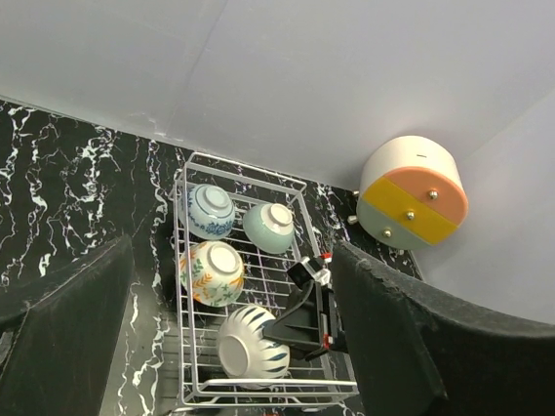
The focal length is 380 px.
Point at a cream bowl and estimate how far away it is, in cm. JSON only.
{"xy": [248, 356], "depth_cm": 49.3}
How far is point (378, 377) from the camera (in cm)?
9.9
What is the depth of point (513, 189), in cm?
90.9
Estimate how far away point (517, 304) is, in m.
0.837
